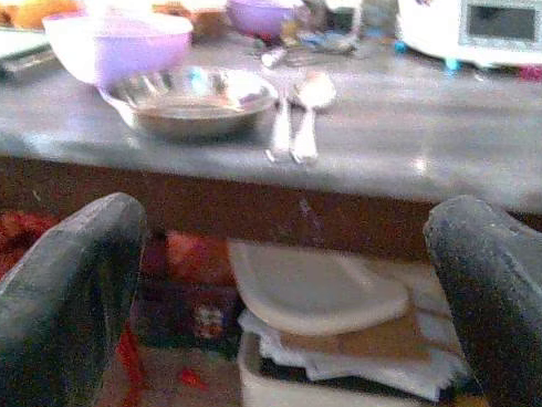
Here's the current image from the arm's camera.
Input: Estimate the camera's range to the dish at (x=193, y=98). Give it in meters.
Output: 0.405 m.
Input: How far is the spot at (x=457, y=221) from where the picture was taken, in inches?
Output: 3.6 in.
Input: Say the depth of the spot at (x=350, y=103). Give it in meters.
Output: 0.457 m.
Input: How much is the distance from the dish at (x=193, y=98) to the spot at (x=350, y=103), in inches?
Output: 6.3 in.
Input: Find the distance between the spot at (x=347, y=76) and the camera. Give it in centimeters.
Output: 57.0 cm.
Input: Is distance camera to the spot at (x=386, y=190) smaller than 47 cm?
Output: Yes.
